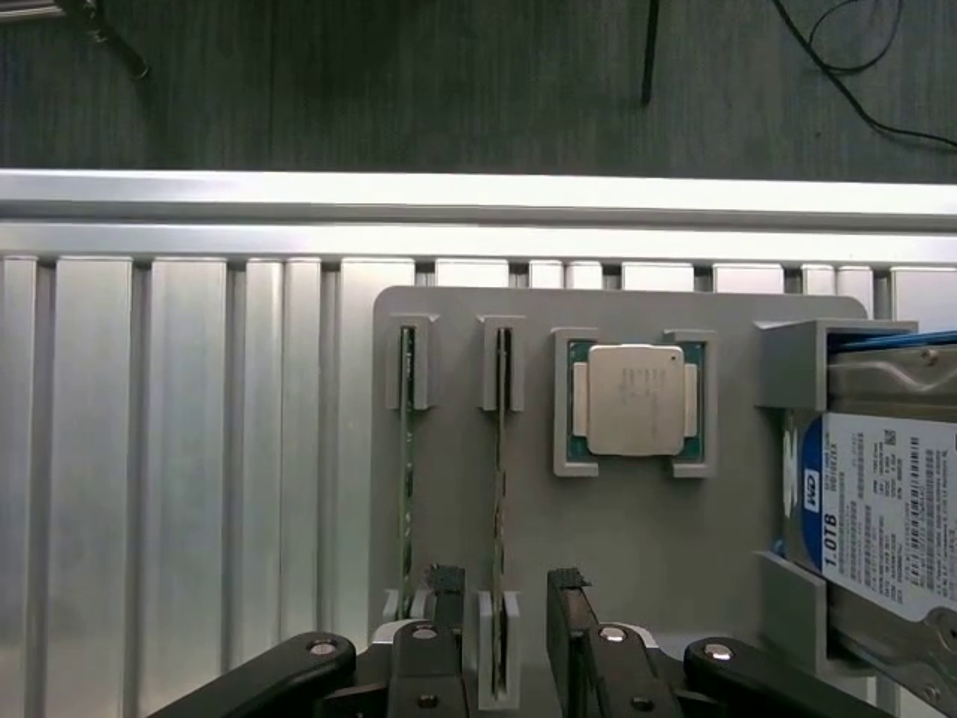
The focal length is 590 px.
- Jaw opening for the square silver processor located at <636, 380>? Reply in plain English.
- The estimated width of the square silver processor located at <636, 380> is 3.8 cm.
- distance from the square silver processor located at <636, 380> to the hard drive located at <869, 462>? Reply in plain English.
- The hard drive located at <869, 462> lies at a distance from the square silver processor located at <636, 380> of about 8.1 cm.
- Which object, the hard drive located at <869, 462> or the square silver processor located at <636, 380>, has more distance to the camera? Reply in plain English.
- Between the hard drive located at <869, 462> and the square silver processor located at <636, 380>, the object deeper in the scene is the square silver processor.
